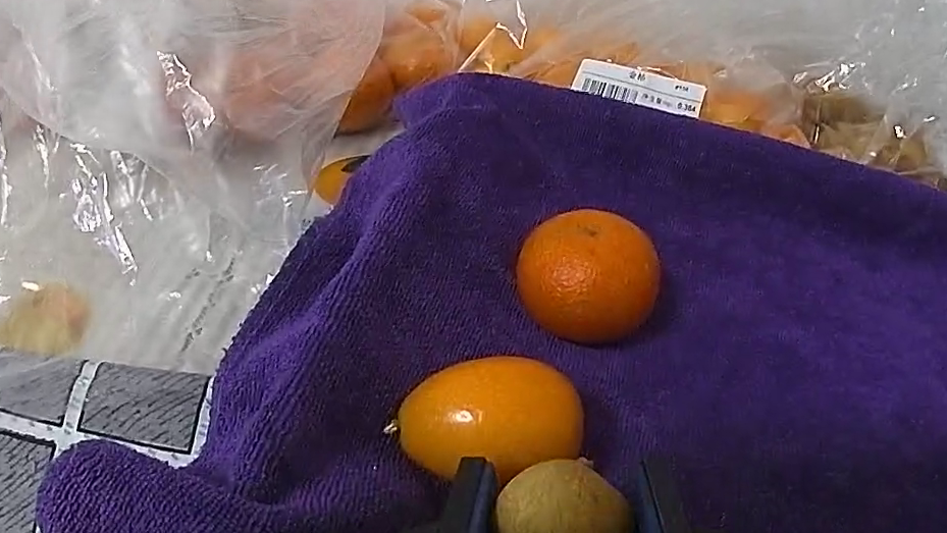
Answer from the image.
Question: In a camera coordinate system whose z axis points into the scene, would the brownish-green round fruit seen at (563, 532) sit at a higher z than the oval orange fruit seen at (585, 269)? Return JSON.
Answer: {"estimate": "no"}

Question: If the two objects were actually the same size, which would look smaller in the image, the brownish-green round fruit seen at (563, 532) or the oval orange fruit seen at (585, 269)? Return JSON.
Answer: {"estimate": "the oval orange fruit"}

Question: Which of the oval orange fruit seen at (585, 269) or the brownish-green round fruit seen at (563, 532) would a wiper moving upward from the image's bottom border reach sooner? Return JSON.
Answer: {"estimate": "the brownish-green round fruit"}

